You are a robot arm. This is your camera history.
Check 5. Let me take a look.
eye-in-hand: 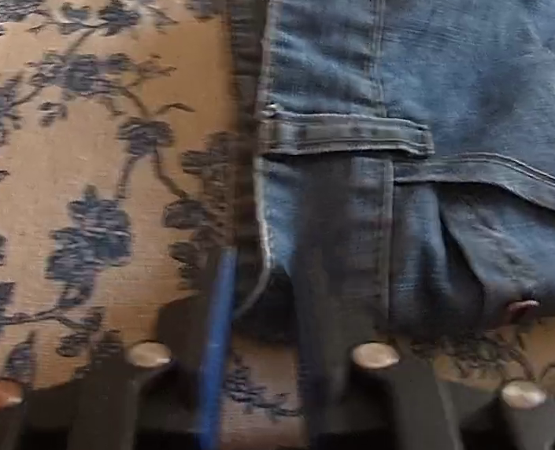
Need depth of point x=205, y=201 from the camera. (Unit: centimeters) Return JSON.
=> {"value_cm": 15.0}
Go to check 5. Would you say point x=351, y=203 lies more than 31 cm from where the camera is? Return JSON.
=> {"value": false}
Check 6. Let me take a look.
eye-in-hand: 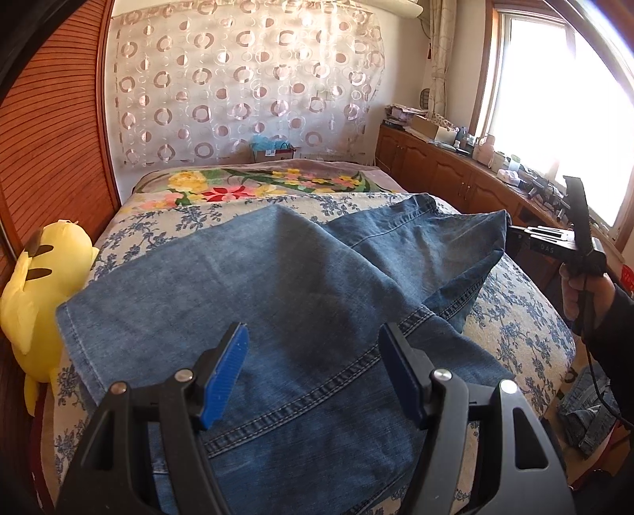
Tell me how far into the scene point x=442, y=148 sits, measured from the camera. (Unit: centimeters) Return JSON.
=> {"value_cm": 146.6}
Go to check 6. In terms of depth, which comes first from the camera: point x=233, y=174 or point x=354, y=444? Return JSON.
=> {"value": "point x=354, y=444"}
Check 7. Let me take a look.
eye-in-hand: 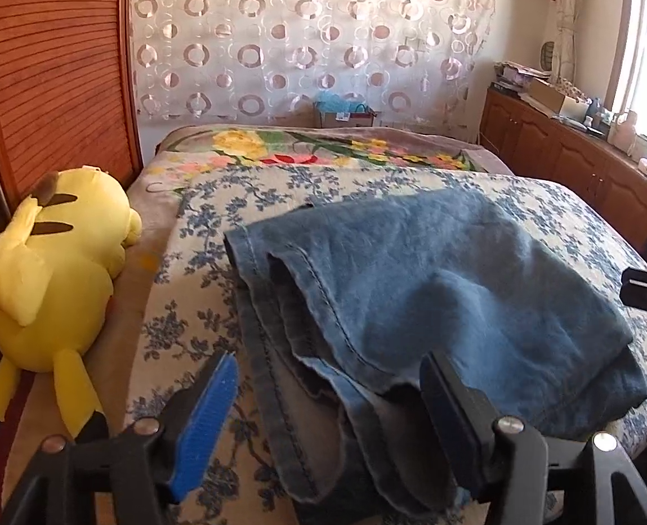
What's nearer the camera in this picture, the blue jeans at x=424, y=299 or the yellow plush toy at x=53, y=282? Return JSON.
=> {"value": "blue jeans"}
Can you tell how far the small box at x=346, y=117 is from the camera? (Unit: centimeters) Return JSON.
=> {"value_cm": 188.3}
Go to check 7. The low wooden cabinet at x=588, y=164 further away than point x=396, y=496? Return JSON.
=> {"value": true}
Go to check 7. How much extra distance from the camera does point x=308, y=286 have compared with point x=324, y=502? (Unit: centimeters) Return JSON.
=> {"value_cm": 8.5}
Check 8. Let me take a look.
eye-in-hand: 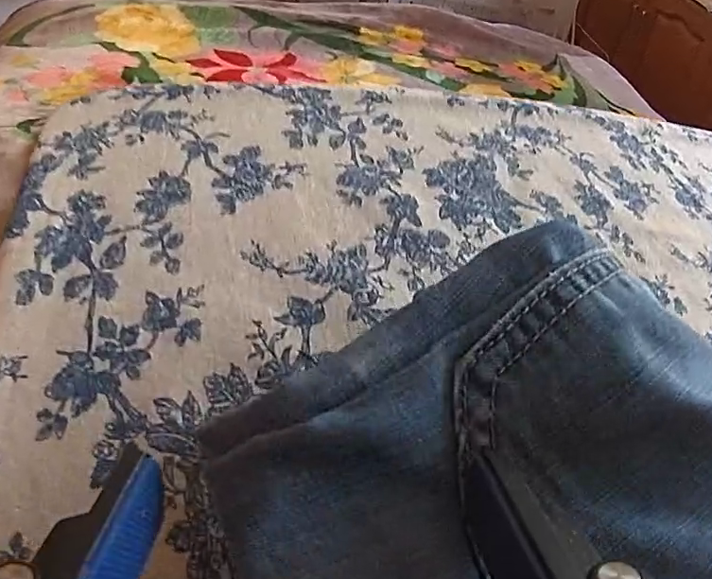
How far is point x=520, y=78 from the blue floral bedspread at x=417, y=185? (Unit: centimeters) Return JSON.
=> {"value_cm": 104.0}
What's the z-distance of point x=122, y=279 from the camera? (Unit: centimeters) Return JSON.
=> {"value_cm": 21.1}
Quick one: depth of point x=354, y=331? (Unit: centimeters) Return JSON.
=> {"value_cm": 21.3}
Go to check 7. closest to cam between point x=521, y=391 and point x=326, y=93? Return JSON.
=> {"value": "point x=521, y=391"}
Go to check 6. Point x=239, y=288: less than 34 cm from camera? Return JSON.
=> {"value": true}
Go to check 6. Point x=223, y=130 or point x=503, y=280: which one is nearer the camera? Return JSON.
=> {"value": "point x=503, y=280"}
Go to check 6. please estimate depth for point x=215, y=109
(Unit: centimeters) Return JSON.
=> {"value_cm": 151.4}
